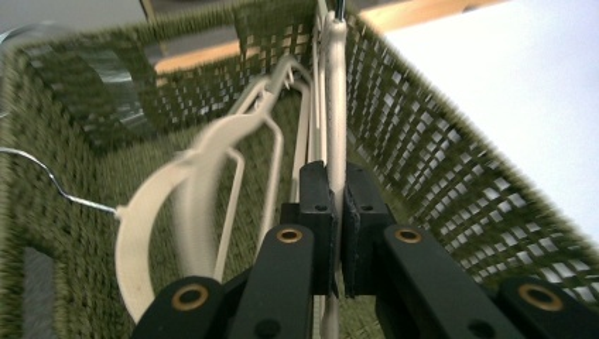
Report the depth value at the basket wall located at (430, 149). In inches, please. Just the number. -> 8.8
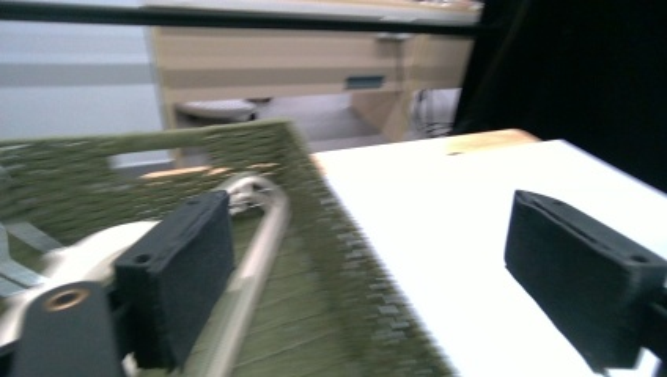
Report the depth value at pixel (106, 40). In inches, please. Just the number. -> 44.4
